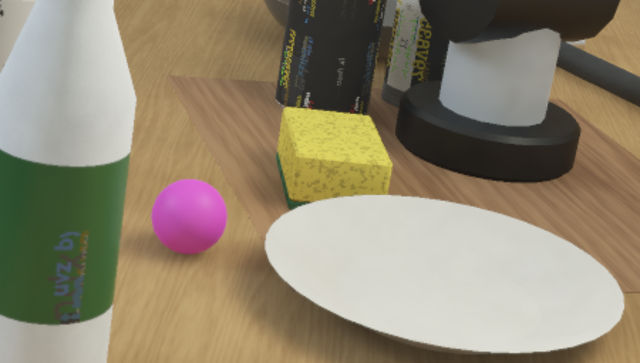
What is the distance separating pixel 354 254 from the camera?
0.835 metres

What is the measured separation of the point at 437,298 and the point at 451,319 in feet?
0.086

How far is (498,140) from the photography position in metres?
0.998

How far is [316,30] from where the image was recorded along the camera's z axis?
1053 millimetres

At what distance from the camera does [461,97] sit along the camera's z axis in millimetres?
1028

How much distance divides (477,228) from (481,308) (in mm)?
91

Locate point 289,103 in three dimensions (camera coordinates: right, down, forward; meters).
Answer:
(-0.023, -0.060, 1.081)

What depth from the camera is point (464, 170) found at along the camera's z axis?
39.72 inches

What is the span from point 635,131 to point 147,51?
1.377 feet

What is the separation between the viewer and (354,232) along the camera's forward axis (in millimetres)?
851

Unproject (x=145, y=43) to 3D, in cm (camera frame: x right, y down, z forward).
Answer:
(-14.9, -11.8, 120.9)

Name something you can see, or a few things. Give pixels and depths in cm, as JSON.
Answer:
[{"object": "bottle", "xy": [59, 165], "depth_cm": 60.0}, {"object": "can", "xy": [332, 39], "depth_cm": 105.2}, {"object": "sponge", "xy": [330, 157], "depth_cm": 89.1}]

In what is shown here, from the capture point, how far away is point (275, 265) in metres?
0.760

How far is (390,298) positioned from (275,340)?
87mm

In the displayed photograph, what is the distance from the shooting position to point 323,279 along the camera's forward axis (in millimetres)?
790
